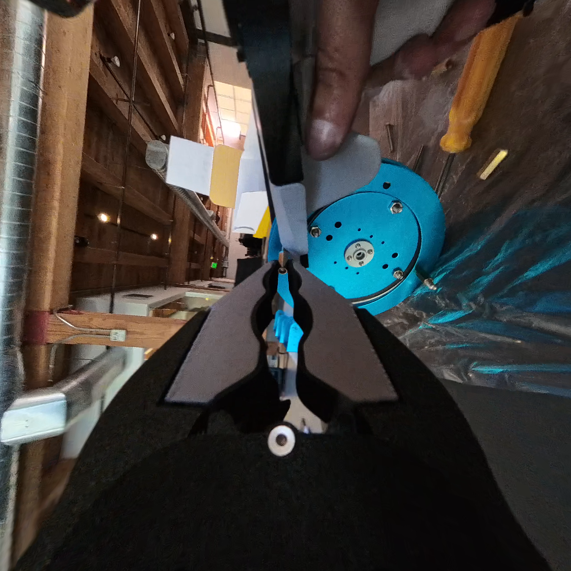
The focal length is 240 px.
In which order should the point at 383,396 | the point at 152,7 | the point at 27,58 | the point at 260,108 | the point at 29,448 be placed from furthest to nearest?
the point at 152,7, the point at 29,448, the point at 27,58, the point at 260,108, the point at 383,396

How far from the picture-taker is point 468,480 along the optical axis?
1.93 inches

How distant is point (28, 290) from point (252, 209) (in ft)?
9.609

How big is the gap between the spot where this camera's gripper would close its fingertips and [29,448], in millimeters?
4028

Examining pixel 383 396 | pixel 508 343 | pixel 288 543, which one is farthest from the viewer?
pixel 508 343

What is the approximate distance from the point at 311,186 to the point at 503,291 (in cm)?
11.4

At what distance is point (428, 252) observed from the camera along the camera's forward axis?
0.544ft

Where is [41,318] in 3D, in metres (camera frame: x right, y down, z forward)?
(-2.425, 0.327, 2.383)

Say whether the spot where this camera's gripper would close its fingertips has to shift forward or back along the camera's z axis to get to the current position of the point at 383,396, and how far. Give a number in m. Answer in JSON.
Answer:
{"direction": "back", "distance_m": 0.088}

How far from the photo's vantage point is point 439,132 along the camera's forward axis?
18.3 cm

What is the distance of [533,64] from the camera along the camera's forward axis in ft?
0.407

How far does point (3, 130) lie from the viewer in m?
1.804

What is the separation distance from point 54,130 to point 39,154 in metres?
0.266

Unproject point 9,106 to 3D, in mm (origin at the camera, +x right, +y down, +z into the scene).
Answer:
(-2066, -1341, 1793)

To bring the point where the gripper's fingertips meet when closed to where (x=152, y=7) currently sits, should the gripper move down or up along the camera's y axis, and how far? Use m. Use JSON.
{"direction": "up", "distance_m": 4.474}

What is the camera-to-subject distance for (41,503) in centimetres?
305.5

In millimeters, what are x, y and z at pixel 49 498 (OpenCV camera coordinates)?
(-3107, 2802, 3150)

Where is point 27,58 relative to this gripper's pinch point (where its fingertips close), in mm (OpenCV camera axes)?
(-1940, -1693, 1649)

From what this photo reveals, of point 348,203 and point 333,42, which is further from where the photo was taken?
point 348,203

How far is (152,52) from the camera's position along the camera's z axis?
14.917ft

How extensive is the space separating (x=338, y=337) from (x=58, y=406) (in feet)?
10.925

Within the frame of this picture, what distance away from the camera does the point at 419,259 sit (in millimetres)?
169

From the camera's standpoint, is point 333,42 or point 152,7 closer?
point 333,42

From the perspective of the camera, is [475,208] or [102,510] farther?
[475,208]

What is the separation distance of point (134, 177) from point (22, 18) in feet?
10.472

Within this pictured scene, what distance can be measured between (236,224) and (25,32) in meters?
2.571

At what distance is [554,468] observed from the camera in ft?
0.322
